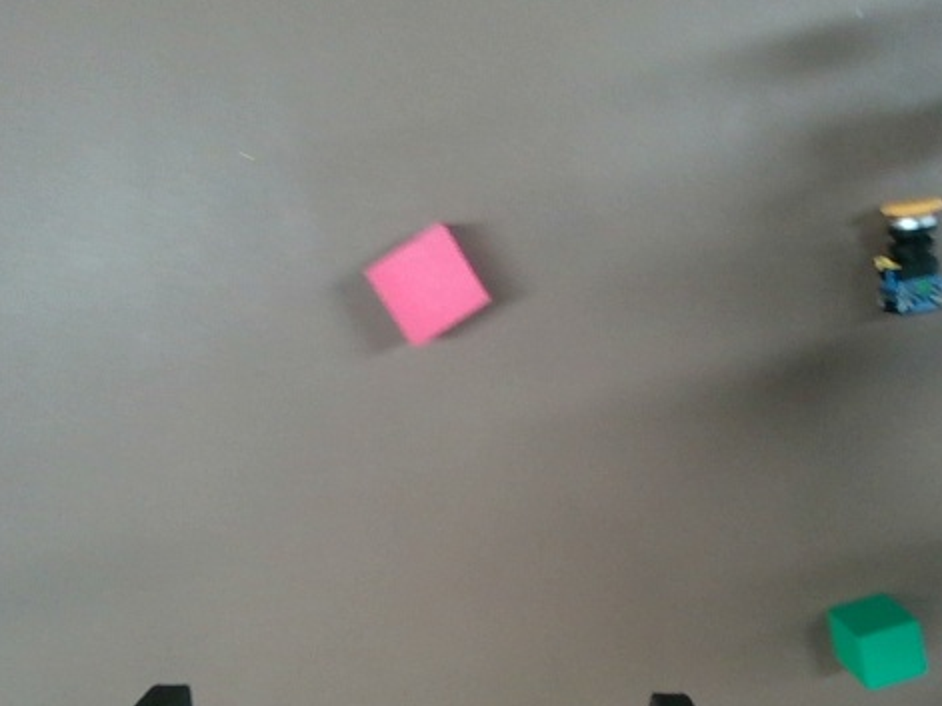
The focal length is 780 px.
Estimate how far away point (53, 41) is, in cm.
51.2
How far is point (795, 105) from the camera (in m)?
0.544
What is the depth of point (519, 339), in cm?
57.7
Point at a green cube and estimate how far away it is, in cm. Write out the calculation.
Pixel: (879, 645)
Edges: (865, 599), (891, 685)
Size in pixels = sqrt((891 - 865)^2 + (685 - 599)^2) = 90 px
Real size ≈ 6.8 cm
Depth = focal length * real size / size in pixels = 780 * 6.8 / 90 = 58.9 cm
